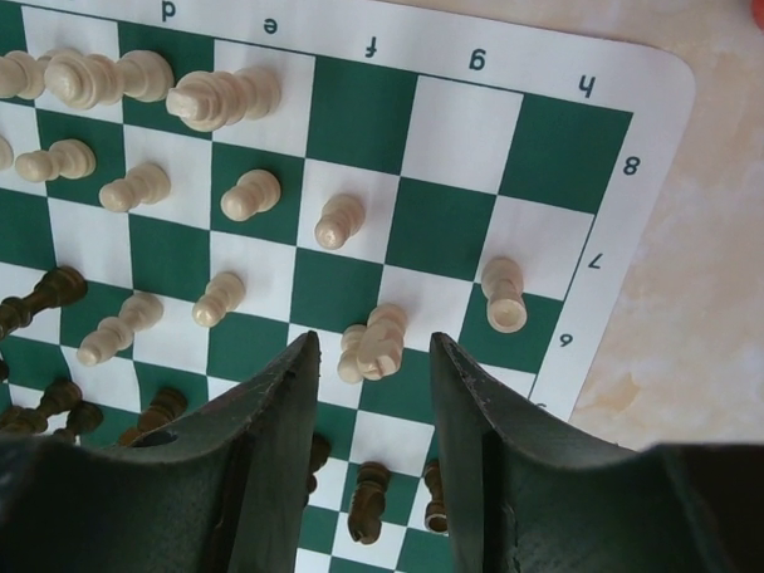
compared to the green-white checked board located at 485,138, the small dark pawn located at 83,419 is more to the left in this shot.
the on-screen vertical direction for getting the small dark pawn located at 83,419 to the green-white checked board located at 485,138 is up
